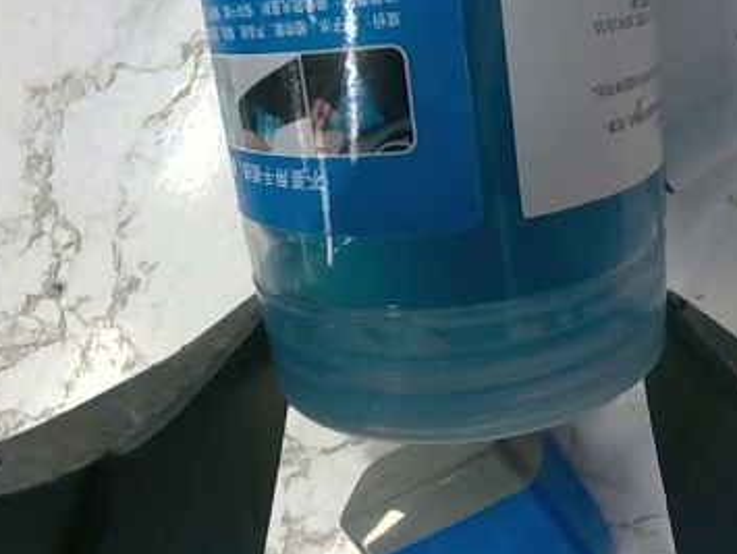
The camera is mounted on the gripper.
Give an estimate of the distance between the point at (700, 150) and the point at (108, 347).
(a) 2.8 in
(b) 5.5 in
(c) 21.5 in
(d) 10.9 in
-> b
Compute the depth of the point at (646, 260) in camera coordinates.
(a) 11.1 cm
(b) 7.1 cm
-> a
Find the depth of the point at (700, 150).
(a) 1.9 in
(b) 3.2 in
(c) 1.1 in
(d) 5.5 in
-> d
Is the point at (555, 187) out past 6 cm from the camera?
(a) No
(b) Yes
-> b
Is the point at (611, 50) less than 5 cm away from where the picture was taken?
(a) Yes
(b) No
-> b
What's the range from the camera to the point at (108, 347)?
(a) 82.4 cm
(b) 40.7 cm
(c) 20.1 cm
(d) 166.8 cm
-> c
